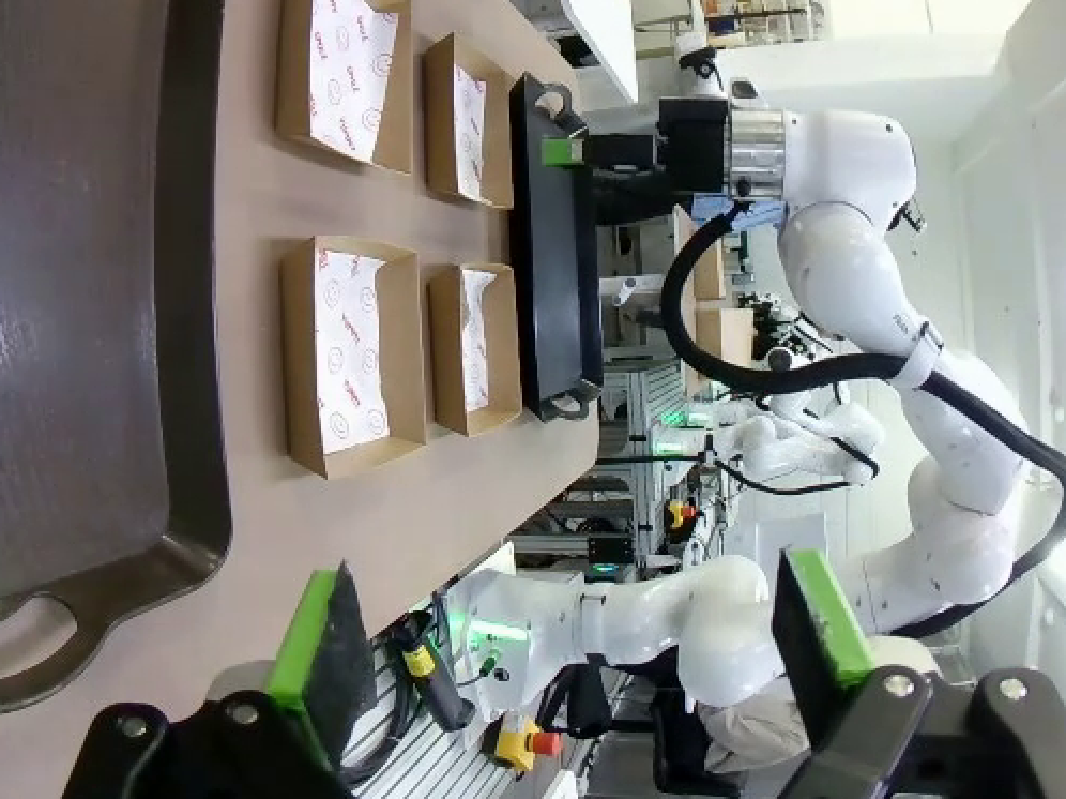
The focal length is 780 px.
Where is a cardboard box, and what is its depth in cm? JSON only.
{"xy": [399, 277], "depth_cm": 56.3}
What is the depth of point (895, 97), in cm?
425.9
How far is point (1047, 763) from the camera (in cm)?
6.8
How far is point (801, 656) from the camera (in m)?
0.107
